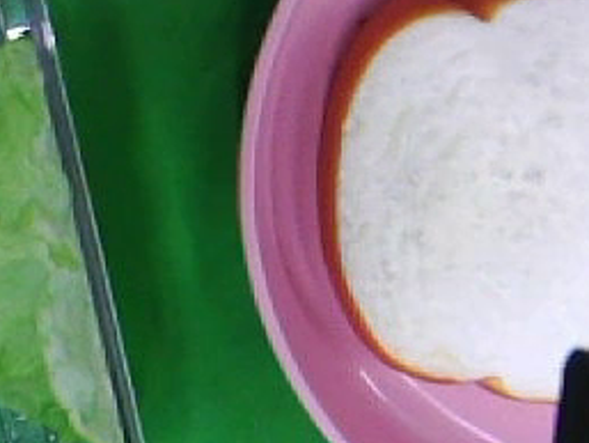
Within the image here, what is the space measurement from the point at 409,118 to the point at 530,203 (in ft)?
0.115

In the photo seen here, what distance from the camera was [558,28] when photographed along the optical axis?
10.24 inches

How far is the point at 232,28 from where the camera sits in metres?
0.278

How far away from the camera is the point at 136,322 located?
295mm

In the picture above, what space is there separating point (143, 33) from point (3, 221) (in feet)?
0.191

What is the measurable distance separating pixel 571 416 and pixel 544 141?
156mm

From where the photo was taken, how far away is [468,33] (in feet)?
0.852

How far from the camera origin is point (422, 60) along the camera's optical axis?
10.27 inches

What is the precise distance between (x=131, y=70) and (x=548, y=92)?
0.329 feet

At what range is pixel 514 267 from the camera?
0.898ft

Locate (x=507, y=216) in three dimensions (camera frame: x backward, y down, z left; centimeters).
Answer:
(-27.1, -0.1, -5.0)

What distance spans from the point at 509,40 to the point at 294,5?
0.166 feet

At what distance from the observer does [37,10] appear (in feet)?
0.761

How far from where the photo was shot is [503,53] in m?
0.261

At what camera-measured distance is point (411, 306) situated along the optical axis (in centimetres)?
27.5

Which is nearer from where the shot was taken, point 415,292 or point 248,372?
point 415,292

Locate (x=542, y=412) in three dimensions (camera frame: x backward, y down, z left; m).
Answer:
(-0.291, 0.047, -0.061)

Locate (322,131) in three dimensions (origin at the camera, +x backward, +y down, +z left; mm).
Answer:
(-275, -22, -7)

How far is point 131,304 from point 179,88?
0.190 ft
